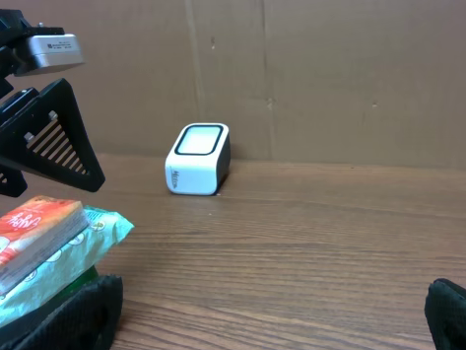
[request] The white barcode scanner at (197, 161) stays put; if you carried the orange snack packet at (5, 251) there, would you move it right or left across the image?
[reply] right
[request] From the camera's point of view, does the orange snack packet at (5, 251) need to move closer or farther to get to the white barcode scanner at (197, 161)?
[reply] farther
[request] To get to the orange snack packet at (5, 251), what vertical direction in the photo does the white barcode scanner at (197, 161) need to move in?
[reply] down
